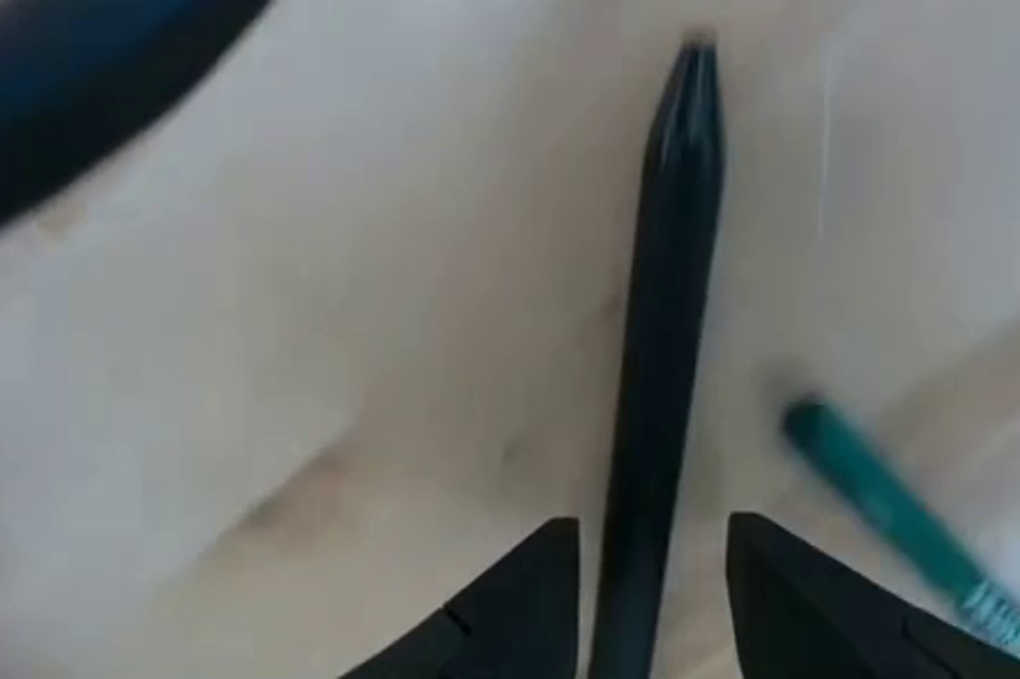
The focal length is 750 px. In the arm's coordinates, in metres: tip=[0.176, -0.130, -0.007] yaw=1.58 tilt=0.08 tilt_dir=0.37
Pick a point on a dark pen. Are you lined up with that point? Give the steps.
Dark pen: pixel (643, 440)
Where the gripper would land: (658, 549)
Error right in the image ≈ -0.003 m
Error up in the image ≈ 0.017 m
Image right, in the arm's axes = (cos(yaw), sin(yaw)) = (cos(1.58), sin(1.58)) = (-0.009, 1.000)
Image up, in the arm's axes = (-sin(yaw), cos(yaw)) = (-1.000, -0.009)
Move = error right × image right + error up × image up = -0.003 × (-0.009, 1.000) + 0.017 × (-1.000, -0.009) = (-0.017, -0.003) m
Target = tip + move = (0.176, -0.130) + (-0.017, -0.003) = (0.159, -0.133) m
Length of the move = √((-0.017)² + (-0.003)²) = 0.017 m
Lined up (within 0.02 m)? 0.017 < 0.02, so yes
